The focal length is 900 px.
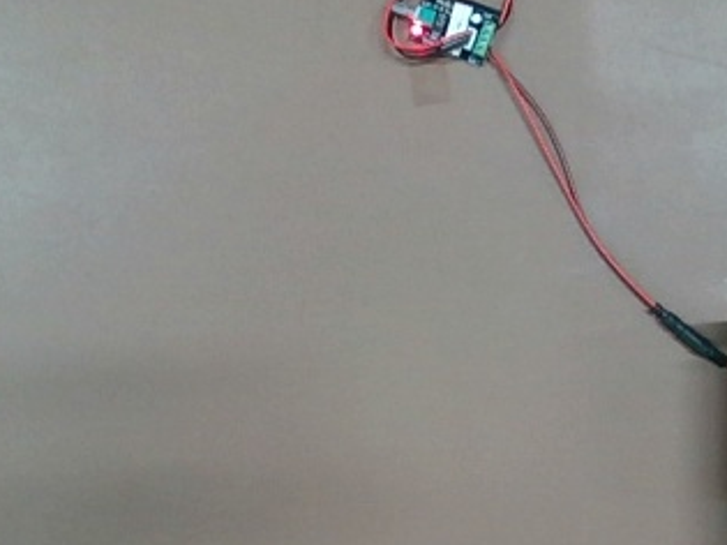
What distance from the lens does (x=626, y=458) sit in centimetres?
56.9

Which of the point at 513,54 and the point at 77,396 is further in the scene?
the point at 77,396

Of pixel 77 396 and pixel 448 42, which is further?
pixel 77 396

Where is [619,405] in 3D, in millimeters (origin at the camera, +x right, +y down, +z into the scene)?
(166, 86, 567)

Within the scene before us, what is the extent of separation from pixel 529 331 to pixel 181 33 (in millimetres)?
289

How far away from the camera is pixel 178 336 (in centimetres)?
59.1

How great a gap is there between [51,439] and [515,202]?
344mm

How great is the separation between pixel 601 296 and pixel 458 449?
13.5cm

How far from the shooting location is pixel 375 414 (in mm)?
583

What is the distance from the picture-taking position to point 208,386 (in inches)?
23.29

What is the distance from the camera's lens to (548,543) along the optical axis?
1.896 ft

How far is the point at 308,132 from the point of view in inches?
22.58

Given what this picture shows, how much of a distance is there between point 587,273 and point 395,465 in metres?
0.176

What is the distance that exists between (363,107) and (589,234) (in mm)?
163

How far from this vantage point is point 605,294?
0.563 metres

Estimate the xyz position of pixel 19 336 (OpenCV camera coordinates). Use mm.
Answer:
(-225, 42, 601)

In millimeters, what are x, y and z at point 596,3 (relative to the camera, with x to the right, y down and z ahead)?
(144, -165, 551)

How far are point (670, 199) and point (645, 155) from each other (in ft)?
0.105

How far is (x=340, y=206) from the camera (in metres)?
0.575

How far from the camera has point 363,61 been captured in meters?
0.567
